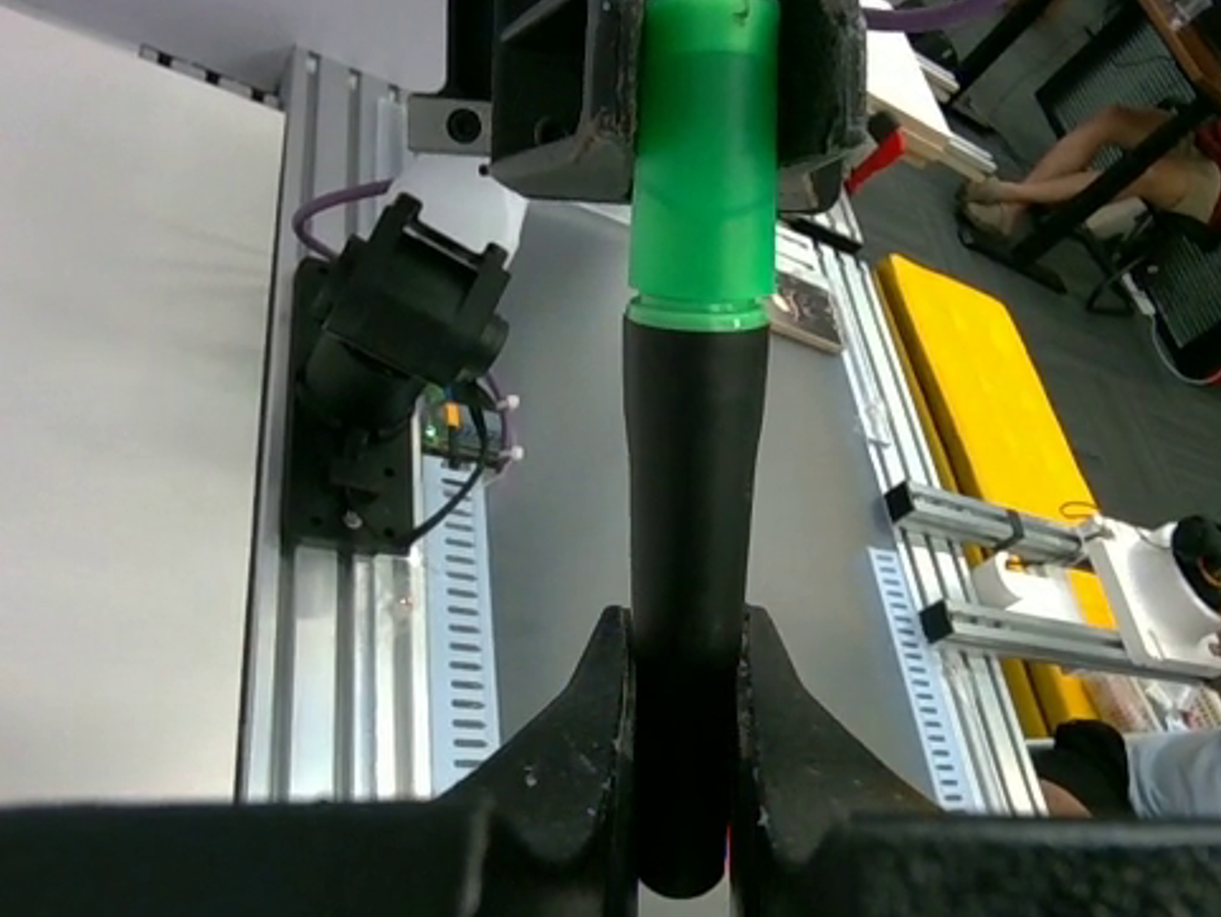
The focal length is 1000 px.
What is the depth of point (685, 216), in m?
0.098
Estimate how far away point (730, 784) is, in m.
0.125
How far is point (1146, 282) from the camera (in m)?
4.432
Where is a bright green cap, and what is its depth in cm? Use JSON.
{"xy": [708, 110], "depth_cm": 9.6}
